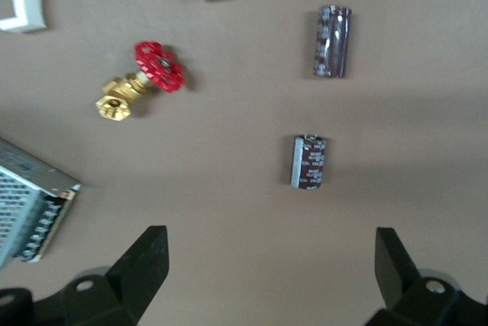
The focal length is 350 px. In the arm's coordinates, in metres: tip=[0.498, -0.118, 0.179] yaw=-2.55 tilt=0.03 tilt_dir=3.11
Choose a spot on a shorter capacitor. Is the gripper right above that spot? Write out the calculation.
Shorter capacitor: pixel (309, 161)
Going straight down, the gripper lands at: (279, 156)
Offset right in the image ≈ 0.028 m
Offset up in the image ≈ 0.002 m
Image right, in the arm's axes = (cos(yaw), sin(yaw)) = (cos(-2.55), sin(-2.55)) = (-0.830, -0.558)
Image up, in the arm's axes = (-sin(yaw), cos(yaw)) = (0.558, -0.830)
Move = offset right × image right + offset up × image up = 0.028 × (-0.830, -0.558) + 0.002 × (0.558, -0.830) = (-0.022, -0.017) m
Target = tip + move = (0.498, -0.118) + (-0.022, -0.017) = (0.476, -0.135) m
Distance to move = √((-0.022)² + (-0.017)²) = 0.028 m
Lined up (within 0.02 m)? 0.028 ≥ 0.02, so no
